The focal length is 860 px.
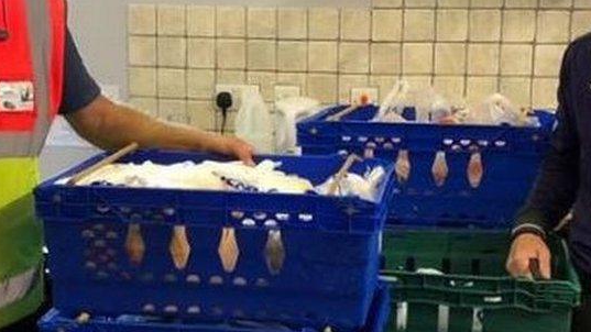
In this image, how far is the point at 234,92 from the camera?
2.83 metres

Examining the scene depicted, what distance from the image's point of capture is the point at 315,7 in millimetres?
2753

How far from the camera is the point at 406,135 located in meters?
1.88

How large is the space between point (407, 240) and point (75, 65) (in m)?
0.79

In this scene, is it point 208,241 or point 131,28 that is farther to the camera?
point 131,28

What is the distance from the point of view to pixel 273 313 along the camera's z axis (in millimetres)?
1220

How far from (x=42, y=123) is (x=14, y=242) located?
0.21 metres

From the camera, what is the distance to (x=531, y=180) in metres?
1.90

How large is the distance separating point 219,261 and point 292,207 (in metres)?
0.13

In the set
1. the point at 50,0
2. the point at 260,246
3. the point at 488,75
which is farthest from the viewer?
the point at 488,75

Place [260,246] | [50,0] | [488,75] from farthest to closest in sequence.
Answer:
1. [488,75]
2. [50,0]
3. [260,246]

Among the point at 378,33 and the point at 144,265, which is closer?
the point at 144,265

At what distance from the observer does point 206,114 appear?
9.46ft

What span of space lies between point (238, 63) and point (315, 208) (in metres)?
1.73

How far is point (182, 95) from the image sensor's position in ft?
9.44

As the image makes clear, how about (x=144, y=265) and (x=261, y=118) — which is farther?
(x=261, y=118)

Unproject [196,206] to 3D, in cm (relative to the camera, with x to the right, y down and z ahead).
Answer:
(-14, 5, 117)

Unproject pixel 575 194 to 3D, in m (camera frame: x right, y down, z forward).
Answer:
(0.57, 0.06, 1.77)

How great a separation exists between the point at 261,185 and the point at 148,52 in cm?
172

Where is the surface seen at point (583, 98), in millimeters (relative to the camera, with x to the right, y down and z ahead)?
(553, -131, 1659)

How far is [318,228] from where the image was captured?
1.16 m

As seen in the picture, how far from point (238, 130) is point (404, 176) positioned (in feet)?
3.21

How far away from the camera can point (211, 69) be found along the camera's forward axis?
2.84 m
